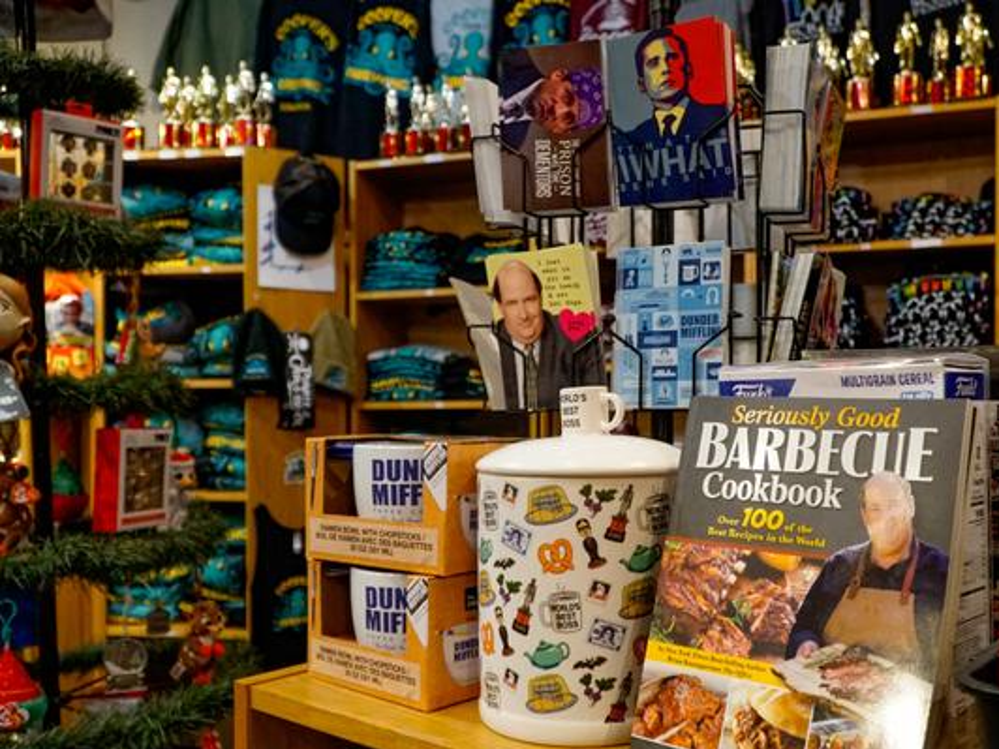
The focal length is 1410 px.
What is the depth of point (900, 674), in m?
0.909
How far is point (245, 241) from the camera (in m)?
2.930
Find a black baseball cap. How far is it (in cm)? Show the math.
Pixel: (305, 205)
Endpoints: (303, 154), (305, 254)
Apparent size = √((305 - 303)² + (254 - 154)²) = 100 px
Physical size ≈ 21.0 cm
Distance = focal length · physical size / apparent size = 1410 · 21.0 / 100 = 296.1 cm
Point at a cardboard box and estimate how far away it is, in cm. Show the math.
Pixel: (387, 535)
Endpoints: (307, 507), (474, 507)
Apparent size = 474 - 307 = 167 px
Physical size ≈ 13.3 cm
Distance = focal length · physical size / apparent size = 1410 · 13.3 / 167 = 112.3 cm
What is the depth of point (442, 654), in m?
1.114
